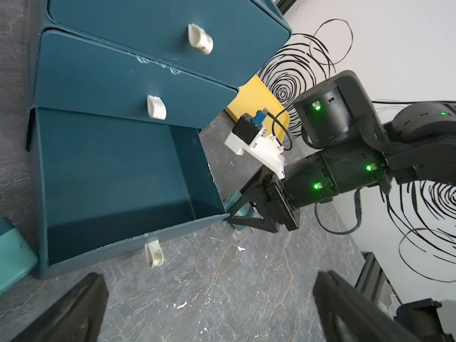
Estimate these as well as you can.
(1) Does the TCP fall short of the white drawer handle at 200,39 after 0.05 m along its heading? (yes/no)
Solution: yes
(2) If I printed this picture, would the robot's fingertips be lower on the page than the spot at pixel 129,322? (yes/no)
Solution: no
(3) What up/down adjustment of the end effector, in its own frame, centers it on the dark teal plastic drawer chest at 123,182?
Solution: 0.068 m down
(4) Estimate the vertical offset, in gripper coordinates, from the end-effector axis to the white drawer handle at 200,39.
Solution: 0.083 m up
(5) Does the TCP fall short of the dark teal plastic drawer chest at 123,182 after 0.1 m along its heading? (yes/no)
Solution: yes
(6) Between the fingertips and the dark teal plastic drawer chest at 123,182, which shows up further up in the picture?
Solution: the dark teal plastic drawer chest at 123,182
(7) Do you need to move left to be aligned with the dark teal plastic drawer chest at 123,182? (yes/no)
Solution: yes
